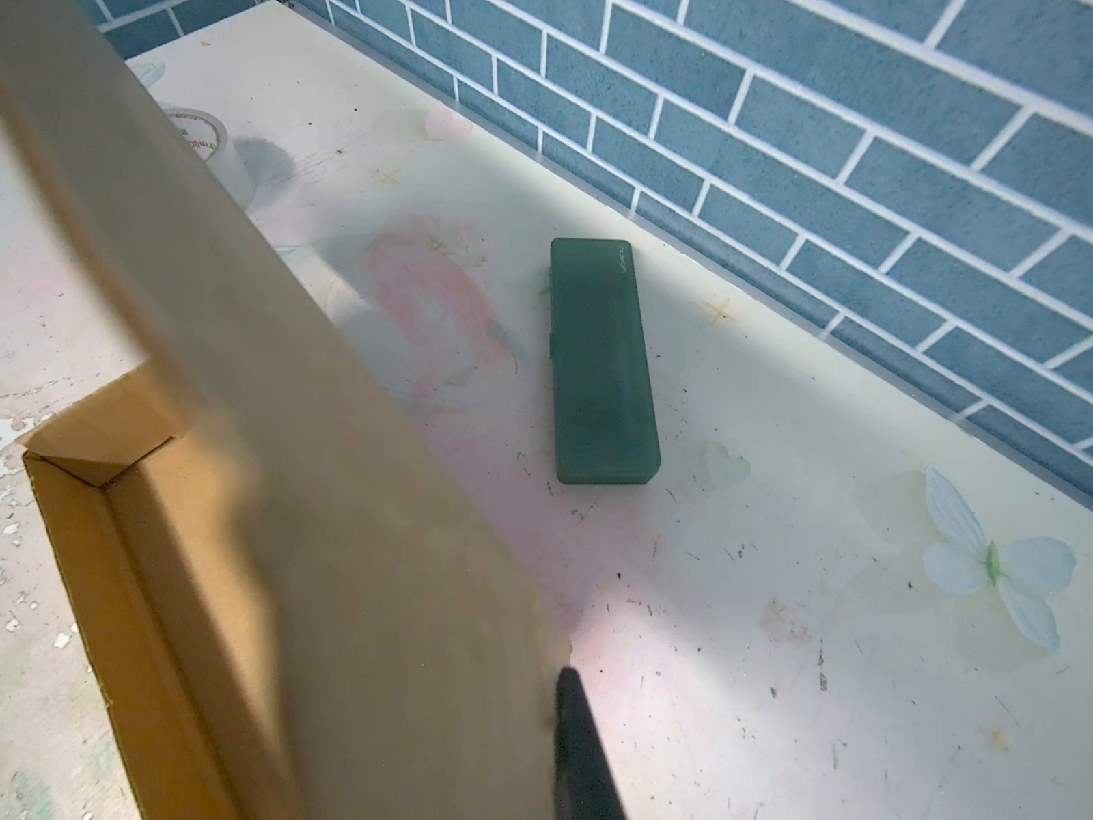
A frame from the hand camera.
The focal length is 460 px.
**After a vertical flip (top swapped with bottom), which half of the image would the tape roll be in, right or left?
A. right
B. left**
B. left

**Could the gripper sweep through the whole right half of the photo and hit the tape roll?
A. yes
B. no**
B. no

